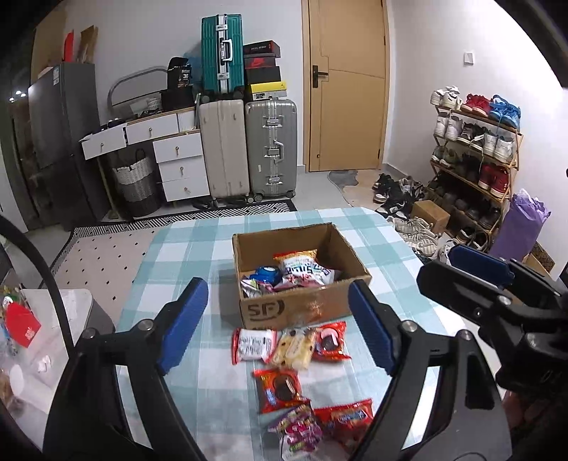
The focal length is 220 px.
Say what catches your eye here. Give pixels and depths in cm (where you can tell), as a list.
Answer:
- pale yellow biscuit packet (294,348): 29.6 cm
- dark round biscuit (329,342): 30.5 cm
- white-and-red printed packet (253,345): 30.7 cm
- blue round-lidded packet (266,273): 39.2 cm
- white-and-orange crinkled bag (302,266): 37.2 cm
- pink-and-yellow candy bag (302,430)

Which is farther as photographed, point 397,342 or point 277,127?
point 277,127

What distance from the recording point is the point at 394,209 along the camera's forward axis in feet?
5.248

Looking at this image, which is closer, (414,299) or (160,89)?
(414,299)

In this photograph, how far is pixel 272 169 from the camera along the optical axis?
153.4 centimetres

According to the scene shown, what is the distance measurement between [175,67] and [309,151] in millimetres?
1495

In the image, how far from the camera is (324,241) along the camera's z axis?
45.6cm

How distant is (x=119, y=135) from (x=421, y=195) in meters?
2.413

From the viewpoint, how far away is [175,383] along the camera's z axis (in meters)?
0.251

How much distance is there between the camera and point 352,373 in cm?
27.7

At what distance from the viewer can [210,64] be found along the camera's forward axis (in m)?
1.177

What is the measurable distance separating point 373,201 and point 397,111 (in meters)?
1.343

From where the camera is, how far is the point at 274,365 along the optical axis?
0.924 ft

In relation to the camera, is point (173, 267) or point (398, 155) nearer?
point (173, 267)

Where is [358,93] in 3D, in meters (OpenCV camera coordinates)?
(0.824, -1.326, 1.853)

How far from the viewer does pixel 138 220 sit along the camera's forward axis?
1494 mm

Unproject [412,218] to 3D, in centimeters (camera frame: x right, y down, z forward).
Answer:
(92.8, -2.6, 131.2)

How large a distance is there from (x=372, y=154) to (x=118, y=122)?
2523mm
